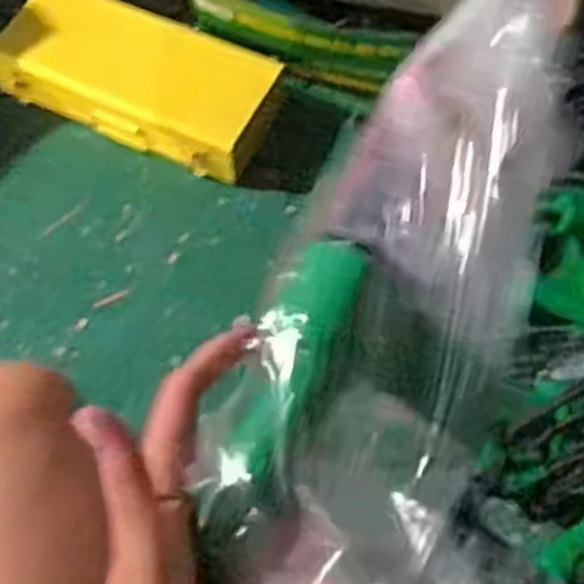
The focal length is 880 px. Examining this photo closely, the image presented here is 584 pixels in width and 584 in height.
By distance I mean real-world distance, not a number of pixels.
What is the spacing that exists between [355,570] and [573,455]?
9.57 inches

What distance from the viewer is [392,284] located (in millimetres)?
397

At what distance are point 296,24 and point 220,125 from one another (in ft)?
0.53

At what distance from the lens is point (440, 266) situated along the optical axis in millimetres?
405

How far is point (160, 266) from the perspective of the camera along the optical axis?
1.08 metres

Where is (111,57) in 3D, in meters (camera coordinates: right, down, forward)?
(-0.232, -0.302, 1.114)

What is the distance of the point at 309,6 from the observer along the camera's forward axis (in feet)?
3.55

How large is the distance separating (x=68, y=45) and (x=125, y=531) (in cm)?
90.0

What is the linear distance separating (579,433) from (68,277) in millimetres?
598

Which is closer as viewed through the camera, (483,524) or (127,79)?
(483,524)

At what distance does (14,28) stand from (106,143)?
197mm

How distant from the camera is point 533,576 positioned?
35.64 inches

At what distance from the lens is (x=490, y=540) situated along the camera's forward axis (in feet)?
3.02

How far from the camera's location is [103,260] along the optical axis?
107.1cm

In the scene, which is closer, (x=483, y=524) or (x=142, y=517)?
(x=142, y=517)

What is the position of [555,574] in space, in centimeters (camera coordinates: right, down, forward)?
(26.0, 27.8, 90.6)

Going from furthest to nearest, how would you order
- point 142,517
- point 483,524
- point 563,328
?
point 563,328 → point 483,524 → point 142,517

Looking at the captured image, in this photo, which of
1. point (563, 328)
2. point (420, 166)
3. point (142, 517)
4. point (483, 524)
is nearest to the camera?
point (142, 517)

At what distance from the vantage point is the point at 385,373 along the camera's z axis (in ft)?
1.30

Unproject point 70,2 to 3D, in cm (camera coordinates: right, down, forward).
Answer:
(-29.1, -38.0, 112.4)

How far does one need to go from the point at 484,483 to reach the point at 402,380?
1.850 feet

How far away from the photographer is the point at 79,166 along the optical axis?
43.69 inches
